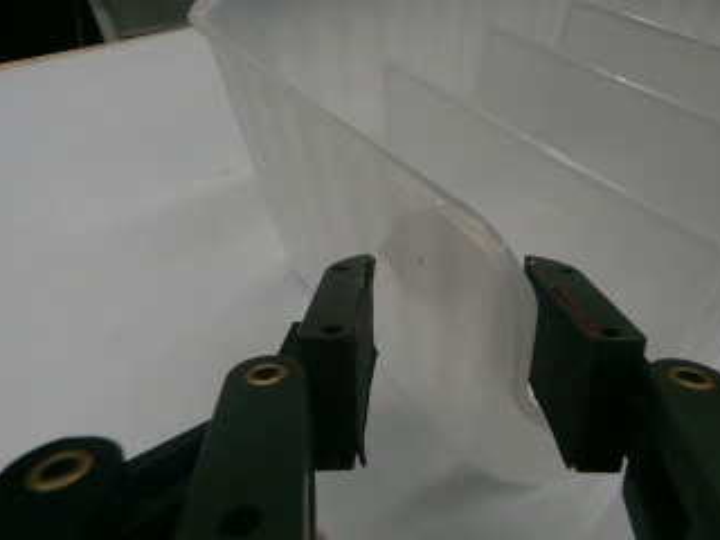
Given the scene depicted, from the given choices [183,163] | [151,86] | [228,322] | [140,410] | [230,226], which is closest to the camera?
[140,410]

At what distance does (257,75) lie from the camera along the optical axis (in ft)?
0.343

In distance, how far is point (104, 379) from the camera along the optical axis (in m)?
0.161

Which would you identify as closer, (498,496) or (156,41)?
(498,496)

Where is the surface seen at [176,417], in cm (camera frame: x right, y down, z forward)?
(-5.4, 4.4, 15.0)

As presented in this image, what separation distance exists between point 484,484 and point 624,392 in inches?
3.03

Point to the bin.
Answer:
(453, 271)

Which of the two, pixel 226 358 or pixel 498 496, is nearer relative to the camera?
pixel 498 496

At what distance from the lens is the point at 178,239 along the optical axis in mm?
206

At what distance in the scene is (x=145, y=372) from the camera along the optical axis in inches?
6.38

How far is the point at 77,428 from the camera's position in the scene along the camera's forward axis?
149mm

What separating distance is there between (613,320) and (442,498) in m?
0.081

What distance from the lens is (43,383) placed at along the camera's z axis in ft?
0.528

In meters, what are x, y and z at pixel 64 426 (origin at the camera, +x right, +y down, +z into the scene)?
(-0.087, 0.046, 0.150)

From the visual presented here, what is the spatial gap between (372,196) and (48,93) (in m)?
0.293

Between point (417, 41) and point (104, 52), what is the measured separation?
0.243 metres

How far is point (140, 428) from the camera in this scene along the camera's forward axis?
14.8 centimetres

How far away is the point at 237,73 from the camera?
4.66 inches
